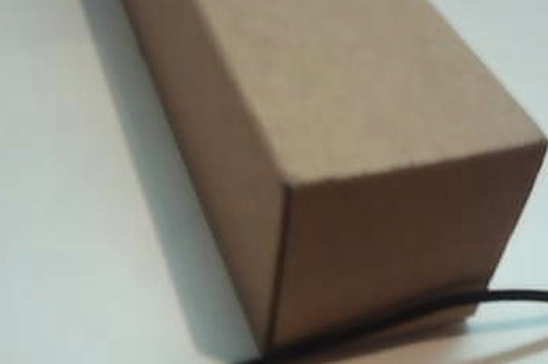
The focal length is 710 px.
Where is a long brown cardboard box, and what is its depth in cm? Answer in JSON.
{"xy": [364, 163], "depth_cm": 16.0}
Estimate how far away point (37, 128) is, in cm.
26.1
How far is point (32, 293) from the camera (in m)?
0.214
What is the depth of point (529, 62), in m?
0.307
